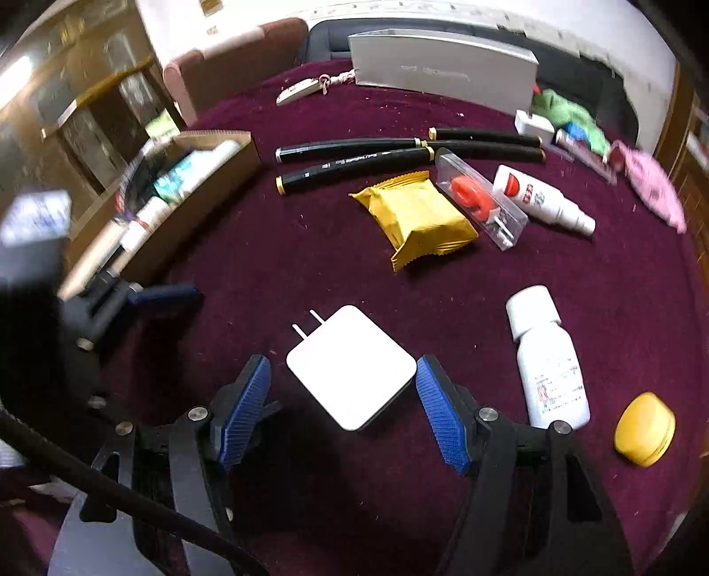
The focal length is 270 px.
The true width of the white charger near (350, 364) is 44 mm.
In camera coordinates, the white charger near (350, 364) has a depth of 121 mm.
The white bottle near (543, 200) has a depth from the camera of 158 mm.
